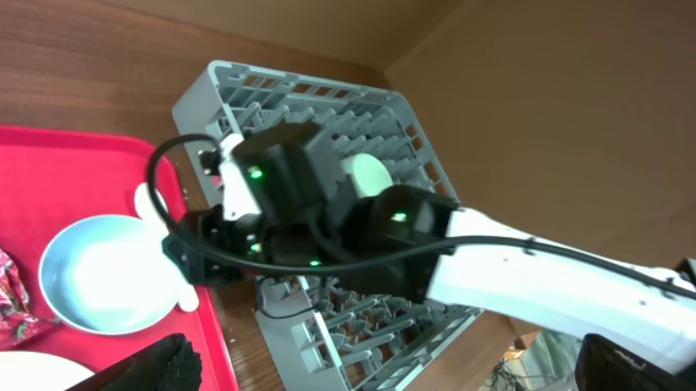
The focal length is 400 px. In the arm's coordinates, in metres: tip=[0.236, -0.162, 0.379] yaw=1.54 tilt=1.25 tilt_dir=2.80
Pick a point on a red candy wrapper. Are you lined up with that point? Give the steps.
Red candy wrapper: at (18, 326)
Spot straight below the gripper: below the image
Error right in the image ≈ -0.071 m
Error up in the image ≈ 0.093 m
Image right, in the arm's axes = (cos(yaw), sin(yaw)) = (cos(1.54), sin(1.54)) = (0.031, 1.000)
Image up, in the arm's axes = (-sin(yaw), cos(yaw)) = (-1.000, 0.031)
Move = error right × image right + error up × image up = -0.071 × (0.031, 1.000) + 0.093 × (-1.000, 0.031) = (-0.095, -0.068) m
Goal = tip + move = (0.236, -0.162) + (-0.095, -0.068) = (0.141, -0.230) m
Length of the move = √((-0.095)² + (-0.068)²) = 0.117 m
Lined up (within 0.02 m)? 0.117 ≥ 0.02, so no
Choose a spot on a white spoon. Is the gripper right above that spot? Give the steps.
White spoon: at (184, 306)
Spot straight below the gripper: below the image
Error right in the image ≈ 0.052 m
Error up in the image ≈ 0.157 m
Image right, in the arm's axes = (cos(yaw), sin(yaw)) = (cos(1.54), sin(1.54)) = (0.031, 1.000)
Image up, in the arm's axes = (-sin(yaw), cos(yaw)) = (-1.000, 0.031)
Move = error right × image right + error up × image up = 0.052 × (0.031, 1.000) + 0.157 × (-1.000, 0.031) = (-0.155, 0.057) m
Goal = tip + move = (0.236, -0.162) + (-0.155, 0.057) = (0.081, -0.105) m
Length of the move = √((-0.155)² + 0.057²) = 0.165 m
Lined up (within 0.02 m)? 0.165 ≥ 0.02, so no
